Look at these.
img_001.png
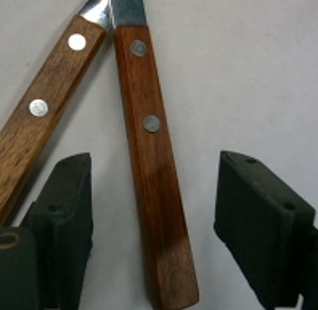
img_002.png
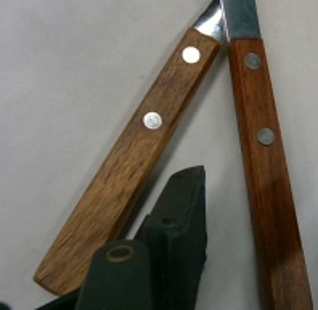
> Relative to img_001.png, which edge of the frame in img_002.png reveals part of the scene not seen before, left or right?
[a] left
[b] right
a
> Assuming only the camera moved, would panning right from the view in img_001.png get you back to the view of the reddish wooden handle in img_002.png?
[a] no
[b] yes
a
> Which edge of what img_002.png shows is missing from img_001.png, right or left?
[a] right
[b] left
b
